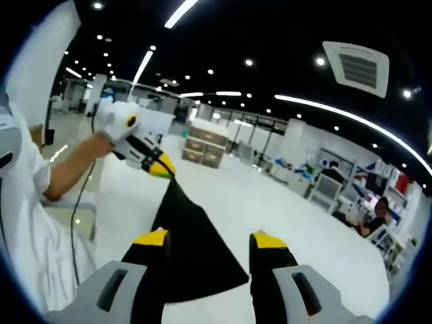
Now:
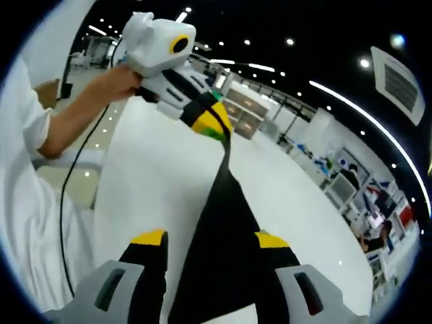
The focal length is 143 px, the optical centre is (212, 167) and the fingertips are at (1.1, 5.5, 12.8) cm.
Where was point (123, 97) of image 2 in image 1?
[104, 154]
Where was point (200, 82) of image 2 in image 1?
[150, 140]
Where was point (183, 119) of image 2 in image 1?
[144, 168]
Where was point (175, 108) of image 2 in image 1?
[136, 163]
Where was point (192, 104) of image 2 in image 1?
[146, 159]
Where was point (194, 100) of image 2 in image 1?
[147, 155]
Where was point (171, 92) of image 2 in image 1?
[132, 153]
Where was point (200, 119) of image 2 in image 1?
[152, 167]
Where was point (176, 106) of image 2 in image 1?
[136, 162]
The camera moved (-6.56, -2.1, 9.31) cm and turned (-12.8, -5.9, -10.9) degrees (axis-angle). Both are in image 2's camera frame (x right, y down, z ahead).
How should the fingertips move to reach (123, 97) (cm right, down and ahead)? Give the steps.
Match in image 1: (104, 154)
Lens distortion: too large to triangulate
Depth by eye ≈ 16.8 cm
Right of the camera ≈ -13.5 cm
Down from the camera ≈ -10.6 cm
From the fingertips = (right, down, depth) - fingertips = (-13.5, -10.6, 16.8) - (1.1, 5.5, 12.8) = (-14.6, -16.1, 4.0) cm
Between the fingers? no
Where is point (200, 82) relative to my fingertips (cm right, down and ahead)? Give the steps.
Match in image 1: (150, 140)
Lens distortion: too large to triangulate
Depth by eye ≈ 16.8 cm
Right of the camera ≈ -1.7 cm
Down from the camera ≈ -11.5 cm
From the fingertips = (right, down, depth) - fingertips = (-1.7, -11.5, 16.8) - (1.1, 5.5, 12.8) = (-2.8, -17.0, 4.0) cm
Between the fingers? no
